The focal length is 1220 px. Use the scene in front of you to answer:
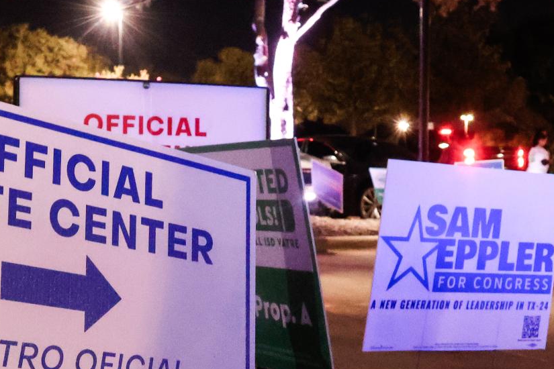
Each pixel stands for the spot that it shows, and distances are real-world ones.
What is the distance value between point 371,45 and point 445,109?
704 cm

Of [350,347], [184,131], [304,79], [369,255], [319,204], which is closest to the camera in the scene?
[184,131]

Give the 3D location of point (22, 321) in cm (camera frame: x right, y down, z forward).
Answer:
(-60, 32, 283)

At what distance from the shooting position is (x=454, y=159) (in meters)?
23.9

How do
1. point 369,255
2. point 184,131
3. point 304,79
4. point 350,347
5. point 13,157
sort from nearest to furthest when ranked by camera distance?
1. point 13,157
2. point 184,131
3. point 350,347
4. point 369,255
5. point 304,79

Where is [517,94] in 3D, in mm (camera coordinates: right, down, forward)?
(13704, -5091, 71565)

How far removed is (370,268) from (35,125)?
47.1 feet

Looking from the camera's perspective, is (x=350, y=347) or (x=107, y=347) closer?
(x=107, y=347)

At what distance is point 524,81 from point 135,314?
243 ft

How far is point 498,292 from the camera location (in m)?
5.76

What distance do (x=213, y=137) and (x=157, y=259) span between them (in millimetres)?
3562

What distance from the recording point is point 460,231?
5605mm

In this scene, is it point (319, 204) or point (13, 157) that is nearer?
point (13, 157)

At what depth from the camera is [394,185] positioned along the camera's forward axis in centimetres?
528

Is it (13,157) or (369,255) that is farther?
(369,255)

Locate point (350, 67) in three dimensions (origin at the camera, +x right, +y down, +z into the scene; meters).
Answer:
(3.76, -6.06, 64.31)

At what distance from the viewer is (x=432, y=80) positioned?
219 ft

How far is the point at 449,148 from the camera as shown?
24129mm

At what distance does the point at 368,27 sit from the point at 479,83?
23.6ft

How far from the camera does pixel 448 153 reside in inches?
942

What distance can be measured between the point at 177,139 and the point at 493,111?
216 feet

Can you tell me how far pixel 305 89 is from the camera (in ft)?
216

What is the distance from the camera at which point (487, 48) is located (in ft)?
228
